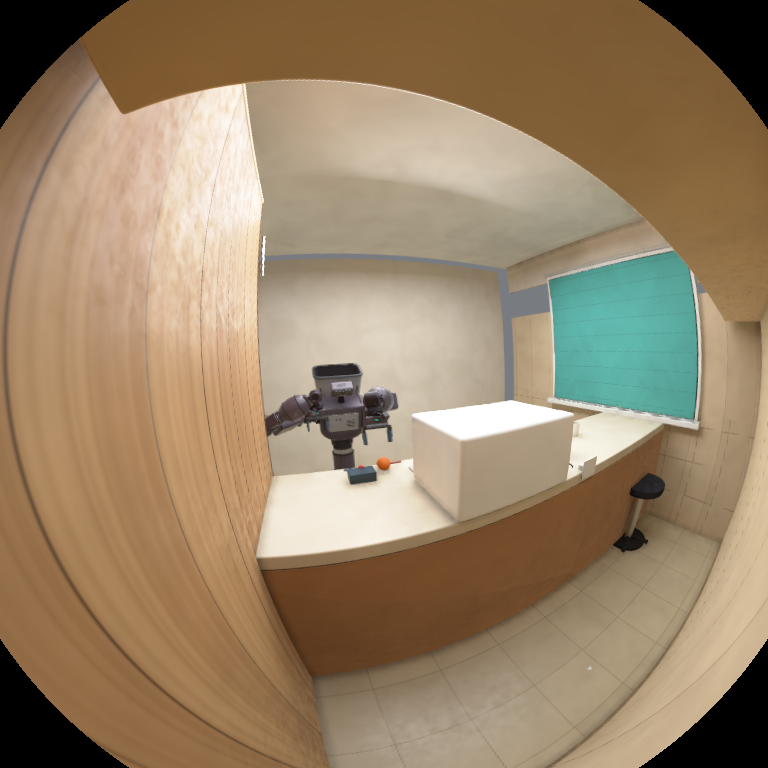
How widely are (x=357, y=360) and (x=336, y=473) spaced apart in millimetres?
1998

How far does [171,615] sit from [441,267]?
3878 mm

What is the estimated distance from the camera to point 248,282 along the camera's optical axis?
1.019m

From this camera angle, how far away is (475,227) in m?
2.227

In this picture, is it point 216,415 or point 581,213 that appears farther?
point 581,213

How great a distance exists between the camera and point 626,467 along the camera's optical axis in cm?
124.3

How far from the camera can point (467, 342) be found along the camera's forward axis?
3620mm

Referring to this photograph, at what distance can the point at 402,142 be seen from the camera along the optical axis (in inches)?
43.86

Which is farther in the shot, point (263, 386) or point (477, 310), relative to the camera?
point (477, 310)

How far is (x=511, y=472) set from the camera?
2.951 feet

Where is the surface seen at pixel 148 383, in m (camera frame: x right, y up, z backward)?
(-0.330, 0.001, -0.291)

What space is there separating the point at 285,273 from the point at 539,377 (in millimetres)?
3292

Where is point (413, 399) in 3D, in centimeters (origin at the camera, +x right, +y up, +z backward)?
(36.9, -19.4, -346.2)

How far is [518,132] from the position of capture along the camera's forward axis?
915mm

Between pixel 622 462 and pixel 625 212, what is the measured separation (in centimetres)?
202.0

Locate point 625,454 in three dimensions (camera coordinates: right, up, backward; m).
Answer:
(1.487, -0.434, -1.216)

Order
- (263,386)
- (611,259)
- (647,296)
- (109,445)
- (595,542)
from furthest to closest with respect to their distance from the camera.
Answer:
(263,386) → (611,259) → (647,296) → (595,542) → (109,445)

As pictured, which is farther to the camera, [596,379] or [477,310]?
[477,310]

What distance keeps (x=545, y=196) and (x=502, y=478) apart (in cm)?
202.7

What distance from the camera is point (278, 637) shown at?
601 mm

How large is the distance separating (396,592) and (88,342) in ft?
3.626

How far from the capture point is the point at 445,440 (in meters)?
0.934

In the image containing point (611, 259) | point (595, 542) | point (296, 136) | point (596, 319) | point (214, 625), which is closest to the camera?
point (214, 625)
